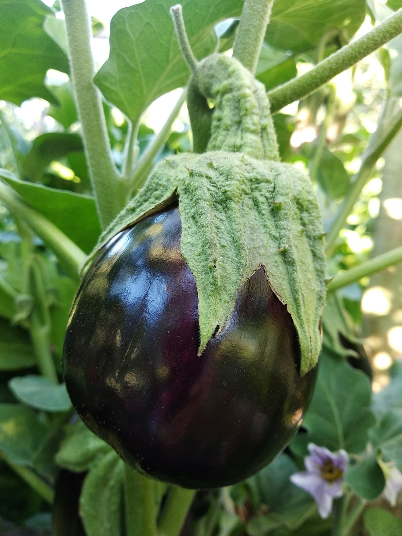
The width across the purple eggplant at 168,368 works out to 10.1 cm.
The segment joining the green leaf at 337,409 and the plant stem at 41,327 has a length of 20.4 cm.
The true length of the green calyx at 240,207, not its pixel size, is 13.1 cm.
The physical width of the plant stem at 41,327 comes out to 1.4 cm.
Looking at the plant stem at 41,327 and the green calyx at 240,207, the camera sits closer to the green calyx.
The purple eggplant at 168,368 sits 24.4 cm from the camera.
